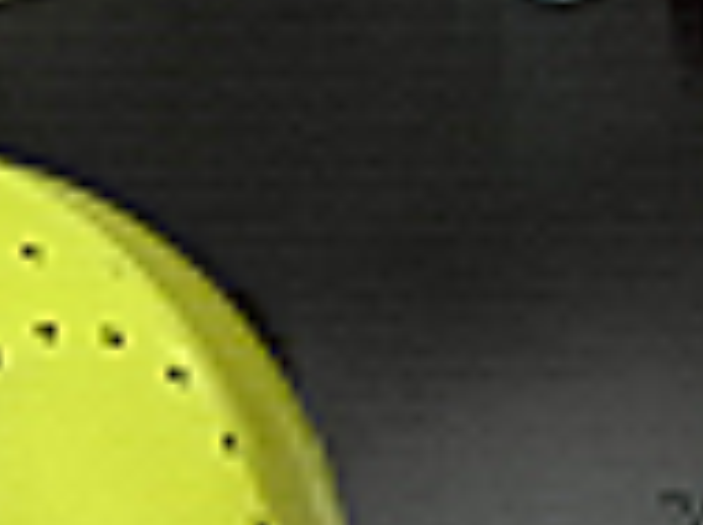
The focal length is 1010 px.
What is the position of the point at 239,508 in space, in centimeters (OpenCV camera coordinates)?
(-1.7, 3.8, 15.6)

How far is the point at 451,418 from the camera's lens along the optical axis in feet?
1.432

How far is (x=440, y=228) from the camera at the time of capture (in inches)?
17.56

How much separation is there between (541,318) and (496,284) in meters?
0.023

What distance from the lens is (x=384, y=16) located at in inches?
18.28

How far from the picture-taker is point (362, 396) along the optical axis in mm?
445

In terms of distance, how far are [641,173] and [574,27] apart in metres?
0.069

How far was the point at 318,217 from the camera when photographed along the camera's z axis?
45.9 cm

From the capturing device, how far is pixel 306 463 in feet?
0.497

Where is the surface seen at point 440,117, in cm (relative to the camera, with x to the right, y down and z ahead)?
(3.9, -6.5, 45.2)

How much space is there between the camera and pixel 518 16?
0.449 metres

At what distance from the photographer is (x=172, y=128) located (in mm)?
522

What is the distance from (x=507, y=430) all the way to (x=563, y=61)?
15.8 cm

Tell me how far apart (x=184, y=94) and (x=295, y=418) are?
39.8cm

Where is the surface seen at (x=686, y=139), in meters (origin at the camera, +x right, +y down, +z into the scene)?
(0.134, -0.050, 0.426)

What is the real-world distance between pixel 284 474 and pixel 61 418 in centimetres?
4.6

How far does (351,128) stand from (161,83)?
0.430 feet

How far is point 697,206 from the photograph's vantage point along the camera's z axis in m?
0.421
